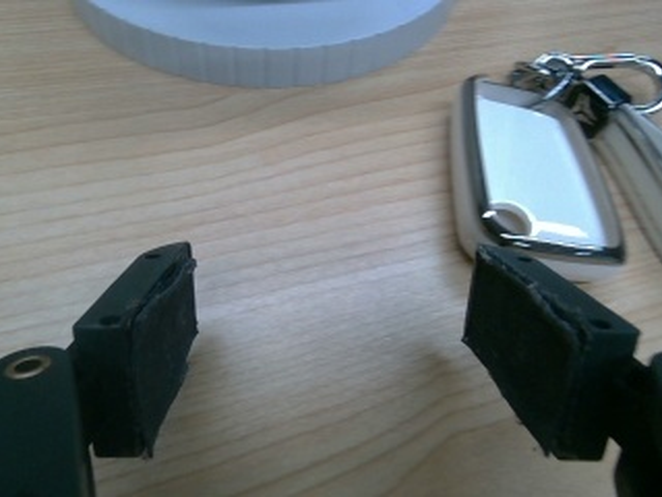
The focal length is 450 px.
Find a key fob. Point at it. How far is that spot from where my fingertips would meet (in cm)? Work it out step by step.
Where the fingertips would meet: at (328, 278), depth ≈ 11.4 cm
Key fob: at (534, 208), depth ≈ 11.9 cm
Forward = object depth − fingertip depth = 11.9 − 11.4 = 0.5 cm
Right of the fingertips ≈ 5.6 cm
Down from the fingertips ≈ -1.8 cm
Distance = √(forward² + right² + down²) = √(0.5² + 5.6² + (-1.8)²) = 5.9 cm
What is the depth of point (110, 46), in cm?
16.5
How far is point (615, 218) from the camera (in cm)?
11.9
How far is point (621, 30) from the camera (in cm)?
18.7
